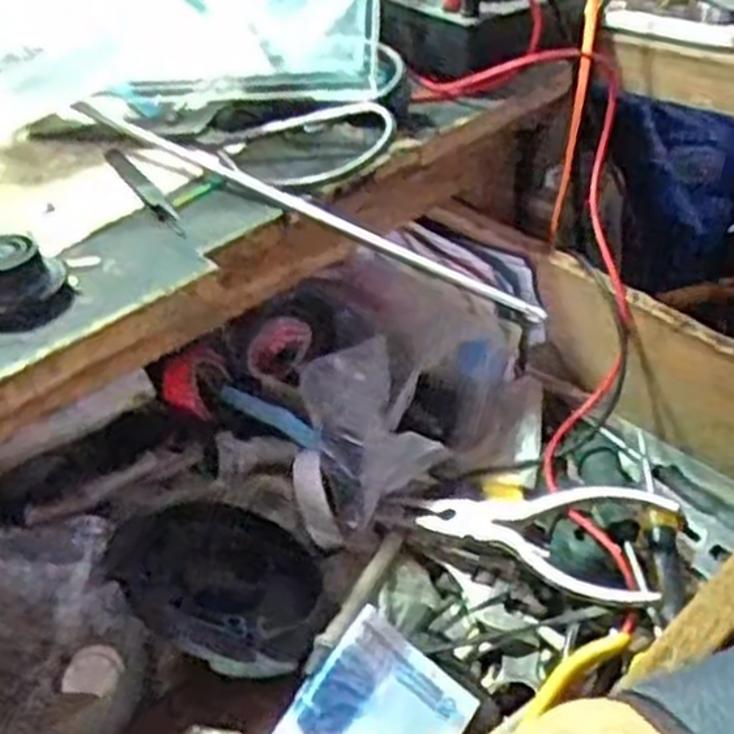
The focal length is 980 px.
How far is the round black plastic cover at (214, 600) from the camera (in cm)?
45.4
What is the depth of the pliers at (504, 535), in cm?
48.6
